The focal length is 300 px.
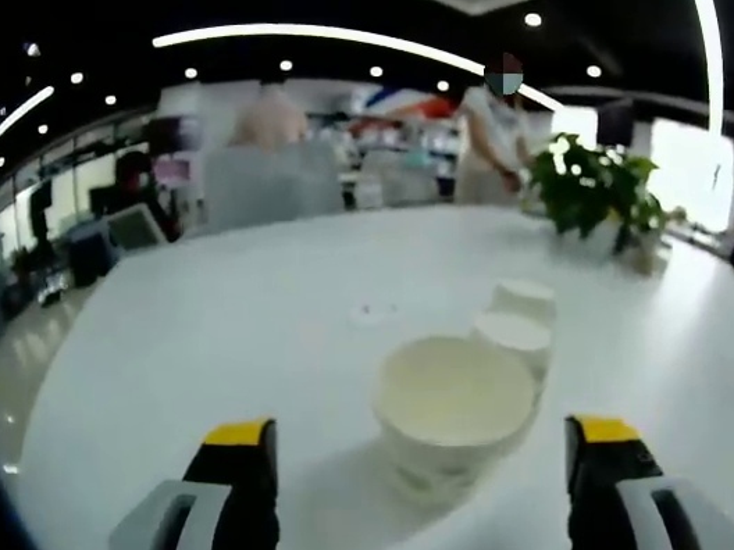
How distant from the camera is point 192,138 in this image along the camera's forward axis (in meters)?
2.206

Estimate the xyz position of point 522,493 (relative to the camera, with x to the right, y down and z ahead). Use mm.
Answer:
(89, 134, 126)

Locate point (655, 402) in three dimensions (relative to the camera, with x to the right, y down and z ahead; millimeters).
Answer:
(268, 118, 159)

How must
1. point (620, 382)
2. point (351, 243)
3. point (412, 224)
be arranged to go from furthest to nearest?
point (412, 224) → point (351, 243) → point (620, 382)

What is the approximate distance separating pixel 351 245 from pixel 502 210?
2.736 feet

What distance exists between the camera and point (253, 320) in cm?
33.8

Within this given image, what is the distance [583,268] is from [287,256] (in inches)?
23.72

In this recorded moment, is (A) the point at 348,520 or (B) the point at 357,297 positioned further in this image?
(B) the point at 357,297

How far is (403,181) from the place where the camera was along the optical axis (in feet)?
8.244

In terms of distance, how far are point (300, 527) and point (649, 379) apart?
343 mm

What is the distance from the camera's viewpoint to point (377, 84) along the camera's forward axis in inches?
184.87

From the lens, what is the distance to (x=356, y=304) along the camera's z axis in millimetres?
372

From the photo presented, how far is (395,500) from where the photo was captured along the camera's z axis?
136mm

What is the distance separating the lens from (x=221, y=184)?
2.549ft

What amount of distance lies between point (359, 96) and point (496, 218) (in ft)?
15.874

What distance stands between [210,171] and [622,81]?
5.262 meters

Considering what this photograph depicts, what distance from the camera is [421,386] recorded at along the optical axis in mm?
127

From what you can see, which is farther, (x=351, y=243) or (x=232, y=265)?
(x=351, y=243)

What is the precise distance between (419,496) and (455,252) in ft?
1.639

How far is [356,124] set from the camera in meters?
4.780

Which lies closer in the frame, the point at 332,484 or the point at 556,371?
the point at 332,484

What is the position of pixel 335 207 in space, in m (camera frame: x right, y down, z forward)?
(-0.105, -0.219, 0.950)

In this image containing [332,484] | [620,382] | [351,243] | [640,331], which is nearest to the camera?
[332,484]
